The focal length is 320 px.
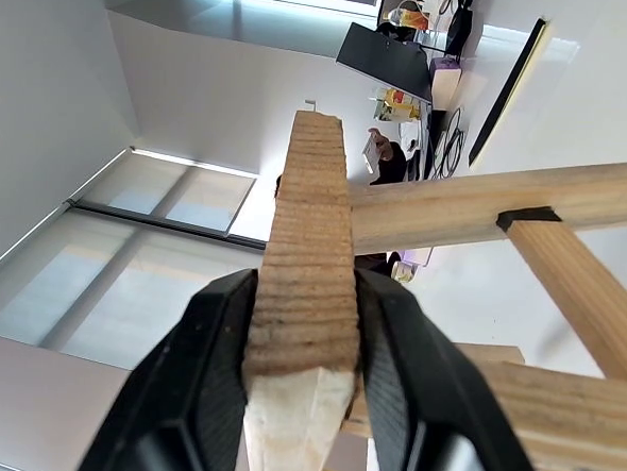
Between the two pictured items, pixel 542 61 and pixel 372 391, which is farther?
pixel 542 61

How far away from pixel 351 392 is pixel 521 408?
0.043 m

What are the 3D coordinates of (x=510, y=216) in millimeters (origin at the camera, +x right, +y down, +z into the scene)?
(93, -9, 154)

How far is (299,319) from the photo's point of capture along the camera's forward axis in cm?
8.1

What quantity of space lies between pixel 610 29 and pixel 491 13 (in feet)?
1.408

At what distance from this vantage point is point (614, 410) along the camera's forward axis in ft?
0.263

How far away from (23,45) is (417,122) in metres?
1.940

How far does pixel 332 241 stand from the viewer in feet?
0.339

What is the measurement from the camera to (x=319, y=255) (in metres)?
0.099

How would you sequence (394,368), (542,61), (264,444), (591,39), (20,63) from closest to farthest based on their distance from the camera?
(394,368) < (264,444) < (591,39) < (542,61) < (20,63)

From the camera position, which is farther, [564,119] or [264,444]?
[564,119]

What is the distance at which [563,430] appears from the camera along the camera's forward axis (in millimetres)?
76

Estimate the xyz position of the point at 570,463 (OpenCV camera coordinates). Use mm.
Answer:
(65, 57, 76)

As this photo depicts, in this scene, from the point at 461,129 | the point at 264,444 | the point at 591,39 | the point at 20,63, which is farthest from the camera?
the point at 20,63

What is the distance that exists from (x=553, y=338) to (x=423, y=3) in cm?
125.2

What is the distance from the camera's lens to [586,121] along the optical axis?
1.049ft

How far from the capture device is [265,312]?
3.24 inches

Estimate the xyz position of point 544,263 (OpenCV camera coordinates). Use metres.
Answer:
(0.097, 0.012, 0.135)

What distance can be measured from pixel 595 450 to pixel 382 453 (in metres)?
0.057

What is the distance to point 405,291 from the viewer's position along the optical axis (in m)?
0.078

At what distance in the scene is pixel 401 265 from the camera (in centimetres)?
78.7

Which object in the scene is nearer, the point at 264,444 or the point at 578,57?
the point at 264,444

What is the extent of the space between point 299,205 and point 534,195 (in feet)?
0.394
